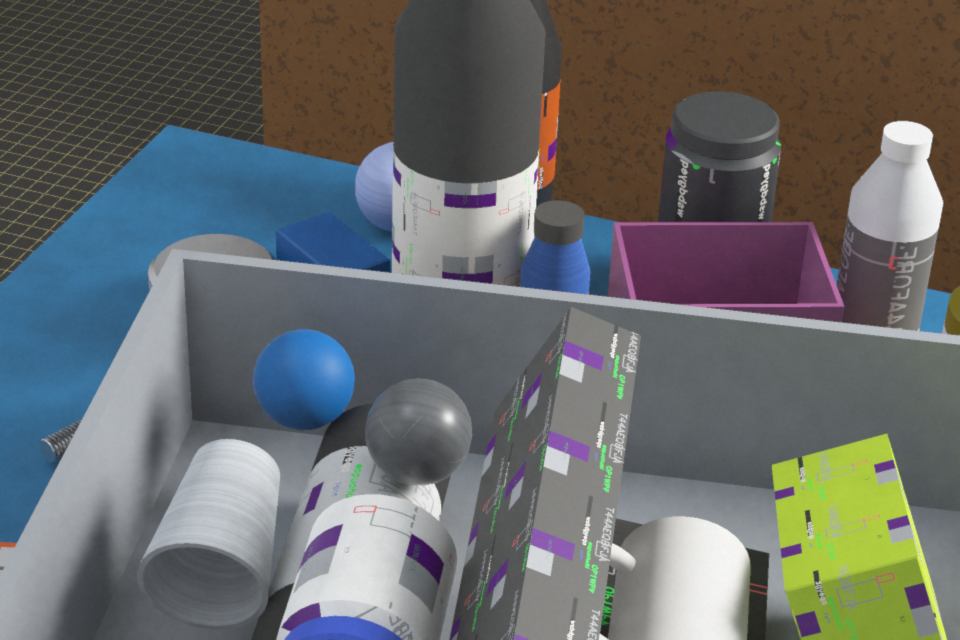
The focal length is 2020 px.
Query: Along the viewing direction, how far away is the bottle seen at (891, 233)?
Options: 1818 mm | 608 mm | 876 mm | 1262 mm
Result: 1262 mm
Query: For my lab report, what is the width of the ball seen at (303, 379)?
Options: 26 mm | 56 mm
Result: 56 mm
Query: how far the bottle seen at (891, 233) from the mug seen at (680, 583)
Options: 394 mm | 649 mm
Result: 394 mm
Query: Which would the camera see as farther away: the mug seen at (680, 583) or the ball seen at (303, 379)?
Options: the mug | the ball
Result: the ball
